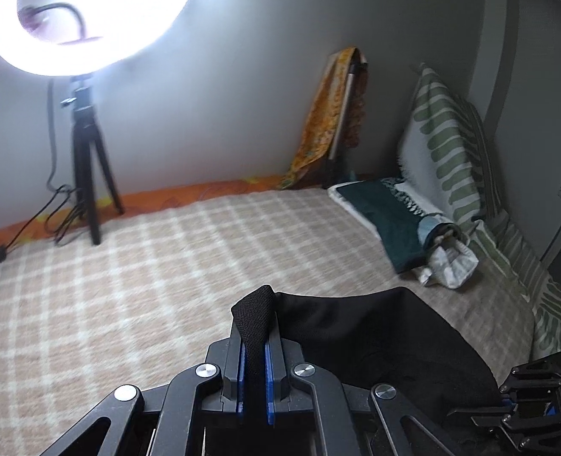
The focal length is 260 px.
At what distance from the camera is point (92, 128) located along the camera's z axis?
24.5 cm

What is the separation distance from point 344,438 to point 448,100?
2.834ft

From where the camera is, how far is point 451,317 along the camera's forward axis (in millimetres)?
317

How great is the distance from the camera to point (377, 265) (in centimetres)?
37.7

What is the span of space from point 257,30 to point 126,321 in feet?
1.54

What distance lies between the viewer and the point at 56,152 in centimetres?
28.3

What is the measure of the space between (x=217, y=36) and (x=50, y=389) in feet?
1.66

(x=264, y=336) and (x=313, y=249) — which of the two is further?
(x=313, y=249)

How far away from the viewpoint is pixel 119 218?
34.4cm

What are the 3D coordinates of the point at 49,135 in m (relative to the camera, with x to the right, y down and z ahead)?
(-0.338, -0.153, 0.260)

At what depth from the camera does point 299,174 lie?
1.802 feet

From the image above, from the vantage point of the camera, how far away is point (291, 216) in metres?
0.43

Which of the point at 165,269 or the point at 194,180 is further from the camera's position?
the point at 194,180

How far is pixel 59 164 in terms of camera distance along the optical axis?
11.63 inches

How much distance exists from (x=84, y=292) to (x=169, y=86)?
320mm

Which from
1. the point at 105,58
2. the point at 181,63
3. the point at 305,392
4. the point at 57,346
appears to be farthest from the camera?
the point at 181,63

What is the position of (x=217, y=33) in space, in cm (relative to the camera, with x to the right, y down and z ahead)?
(-9.0, -31.5, 32.7)

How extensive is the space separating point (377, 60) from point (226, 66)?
387 mm

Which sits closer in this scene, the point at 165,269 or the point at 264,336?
the point at 264,336

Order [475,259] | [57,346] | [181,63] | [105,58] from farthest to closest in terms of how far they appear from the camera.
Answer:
[475,259] > [181,63] > [105,58] > [57,346]

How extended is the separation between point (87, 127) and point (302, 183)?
1.386 feet

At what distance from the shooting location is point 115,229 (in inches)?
12.57

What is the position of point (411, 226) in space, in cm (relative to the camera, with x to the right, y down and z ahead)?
(22.8, -0.7, 41.4)
